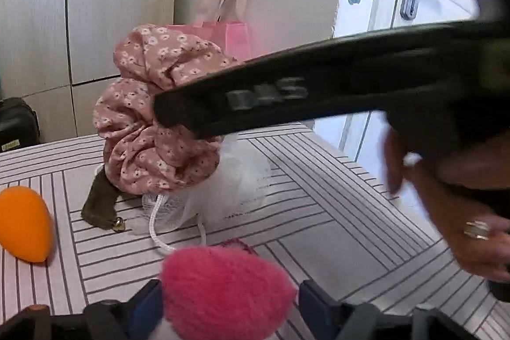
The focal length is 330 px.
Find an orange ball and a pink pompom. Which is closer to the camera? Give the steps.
Orange ball: pixel (19, 215), depth ≈ 16.0 cm
Pink pompom: pixel (226, 298), depth ≈ 13.0 cm
Depths: 13.0 < 16.0
Closer to the camera: pink pompom
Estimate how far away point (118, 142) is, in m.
0.201
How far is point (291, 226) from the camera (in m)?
0.231
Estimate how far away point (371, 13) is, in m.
0.474
